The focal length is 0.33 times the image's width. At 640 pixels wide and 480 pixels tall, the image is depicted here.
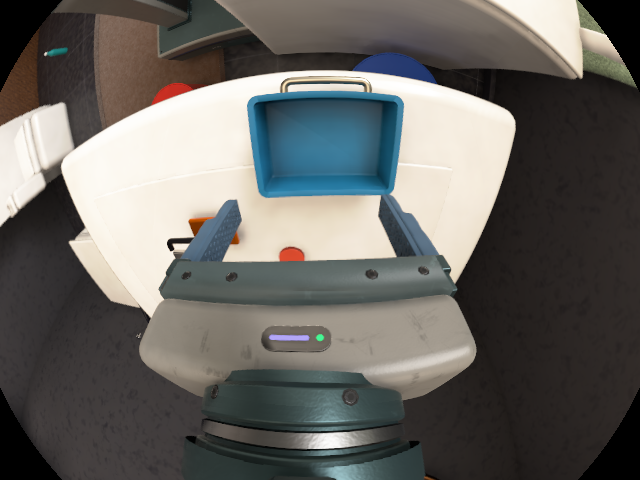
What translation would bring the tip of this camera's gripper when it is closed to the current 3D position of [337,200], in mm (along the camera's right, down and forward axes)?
(39, -43, 204)

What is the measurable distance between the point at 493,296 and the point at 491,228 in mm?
440

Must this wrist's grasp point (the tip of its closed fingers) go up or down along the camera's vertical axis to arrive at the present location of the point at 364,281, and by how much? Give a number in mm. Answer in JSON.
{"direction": "down", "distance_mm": 40}

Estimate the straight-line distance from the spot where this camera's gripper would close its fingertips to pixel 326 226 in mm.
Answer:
238

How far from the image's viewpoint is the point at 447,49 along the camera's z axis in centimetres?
44.5

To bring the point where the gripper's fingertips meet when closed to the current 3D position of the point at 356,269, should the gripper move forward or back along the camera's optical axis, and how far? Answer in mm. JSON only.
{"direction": "back", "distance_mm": 87}

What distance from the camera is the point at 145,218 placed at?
0.368m

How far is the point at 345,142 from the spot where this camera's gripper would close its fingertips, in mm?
184

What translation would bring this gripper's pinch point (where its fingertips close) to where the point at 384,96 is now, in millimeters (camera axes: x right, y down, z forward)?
(85, -144, 42)

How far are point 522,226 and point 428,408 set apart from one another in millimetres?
1118

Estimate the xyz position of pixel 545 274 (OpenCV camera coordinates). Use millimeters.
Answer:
(1114, 170, 610)

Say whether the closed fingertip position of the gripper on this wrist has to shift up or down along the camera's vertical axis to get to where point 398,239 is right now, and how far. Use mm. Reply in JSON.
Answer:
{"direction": "down", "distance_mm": 26}

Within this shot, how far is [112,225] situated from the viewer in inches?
14.64

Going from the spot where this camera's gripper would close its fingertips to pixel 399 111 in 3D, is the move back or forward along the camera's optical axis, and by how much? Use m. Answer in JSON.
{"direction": "forward", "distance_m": 0.053}

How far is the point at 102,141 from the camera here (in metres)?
0.247

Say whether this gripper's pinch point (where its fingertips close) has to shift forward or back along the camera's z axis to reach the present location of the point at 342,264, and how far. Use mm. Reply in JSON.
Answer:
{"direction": "back", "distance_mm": 85}

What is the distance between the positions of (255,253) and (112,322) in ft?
6.308

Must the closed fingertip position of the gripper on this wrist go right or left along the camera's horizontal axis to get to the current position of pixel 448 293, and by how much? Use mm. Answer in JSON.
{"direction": "right", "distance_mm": 55}

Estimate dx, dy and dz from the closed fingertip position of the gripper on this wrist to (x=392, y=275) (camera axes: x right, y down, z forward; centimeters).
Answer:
(3.4, 3.8, -9.0)

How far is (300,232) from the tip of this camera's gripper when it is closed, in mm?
247
